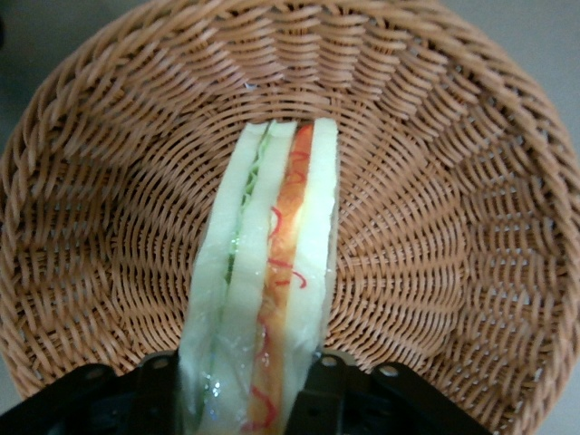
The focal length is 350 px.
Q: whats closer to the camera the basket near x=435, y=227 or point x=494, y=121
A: Point x=494, y=121.
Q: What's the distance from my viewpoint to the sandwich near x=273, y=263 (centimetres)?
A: 14.3 cm.
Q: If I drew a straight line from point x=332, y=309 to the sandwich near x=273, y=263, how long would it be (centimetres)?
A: 8.6 cm.
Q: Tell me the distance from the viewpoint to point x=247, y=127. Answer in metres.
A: 0.183 m.
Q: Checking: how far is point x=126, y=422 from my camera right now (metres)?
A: 0.088 m.
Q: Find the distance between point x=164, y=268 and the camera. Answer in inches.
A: 8.2 in.
